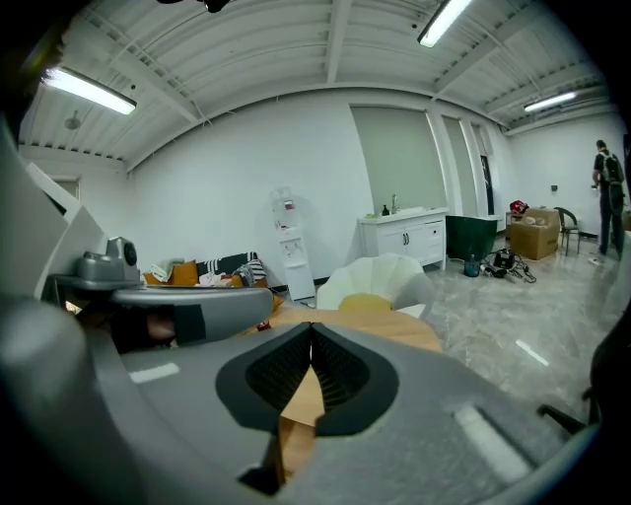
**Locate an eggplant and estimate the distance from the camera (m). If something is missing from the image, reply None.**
None

